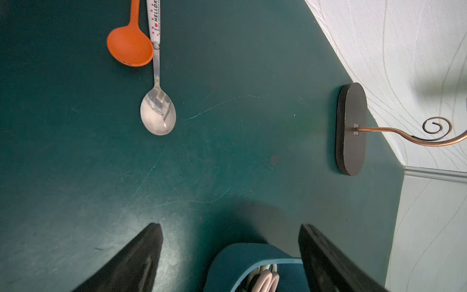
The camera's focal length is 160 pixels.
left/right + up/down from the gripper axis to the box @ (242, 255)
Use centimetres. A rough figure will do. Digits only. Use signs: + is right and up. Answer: (1, -12)
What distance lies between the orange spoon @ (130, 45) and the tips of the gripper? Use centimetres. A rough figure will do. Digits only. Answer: 19
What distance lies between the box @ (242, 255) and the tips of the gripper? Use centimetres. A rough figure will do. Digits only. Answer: 14
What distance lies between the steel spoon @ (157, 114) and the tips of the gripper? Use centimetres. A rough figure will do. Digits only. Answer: 14
